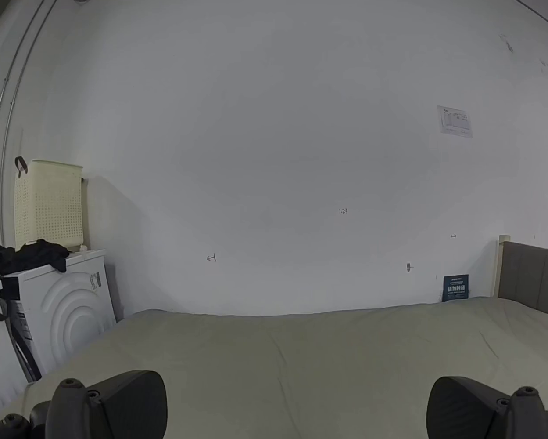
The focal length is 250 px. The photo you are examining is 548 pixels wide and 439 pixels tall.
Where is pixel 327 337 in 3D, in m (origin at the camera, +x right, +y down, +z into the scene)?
(0.187, 0.416, 0.797)

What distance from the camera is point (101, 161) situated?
1.26 m

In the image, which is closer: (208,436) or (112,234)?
(208,436)

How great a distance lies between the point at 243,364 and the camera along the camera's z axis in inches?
26.08

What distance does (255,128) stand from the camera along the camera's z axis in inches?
45.96

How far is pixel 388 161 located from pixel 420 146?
0.675ft

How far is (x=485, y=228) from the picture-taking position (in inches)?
41.20

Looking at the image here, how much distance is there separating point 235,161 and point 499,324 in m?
1.37

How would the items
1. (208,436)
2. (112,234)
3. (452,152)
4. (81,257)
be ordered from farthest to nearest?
(112,234) → (452,152) → (81,257) → (208,436)

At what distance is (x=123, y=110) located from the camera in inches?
48.85

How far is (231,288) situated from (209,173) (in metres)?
0.57

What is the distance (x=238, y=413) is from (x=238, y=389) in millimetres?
94

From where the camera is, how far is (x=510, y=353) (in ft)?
1.50

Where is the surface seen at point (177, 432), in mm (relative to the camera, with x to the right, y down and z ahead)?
(-226, 438, 373)

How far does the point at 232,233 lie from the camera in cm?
117.7

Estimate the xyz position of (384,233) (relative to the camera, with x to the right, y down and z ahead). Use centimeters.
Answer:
(52.5, 5.6, 110.8)

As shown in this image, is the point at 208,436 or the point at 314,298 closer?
the point at 208,436

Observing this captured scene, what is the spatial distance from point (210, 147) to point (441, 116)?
120.2 centimetres

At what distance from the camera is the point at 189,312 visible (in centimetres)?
120.0

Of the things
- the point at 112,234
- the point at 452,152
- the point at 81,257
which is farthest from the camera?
the point at 112,234

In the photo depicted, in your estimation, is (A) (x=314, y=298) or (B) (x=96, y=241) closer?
(A) (x=314, y=298)

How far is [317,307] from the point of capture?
1.13 meters

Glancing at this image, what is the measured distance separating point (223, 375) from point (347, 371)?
35.3 cm
